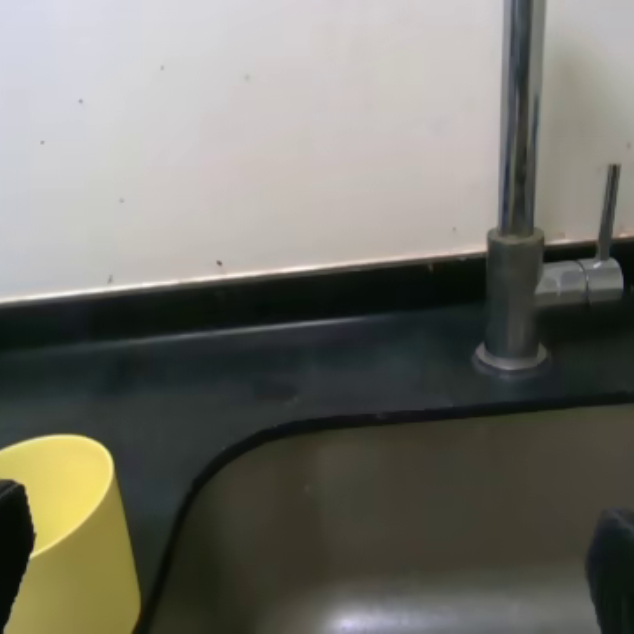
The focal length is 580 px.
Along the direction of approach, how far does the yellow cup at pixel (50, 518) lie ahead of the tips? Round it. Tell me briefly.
Estimated 0.10 m.

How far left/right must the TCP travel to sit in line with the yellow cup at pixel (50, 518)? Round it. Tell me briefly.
Roughly 0.13 m left.

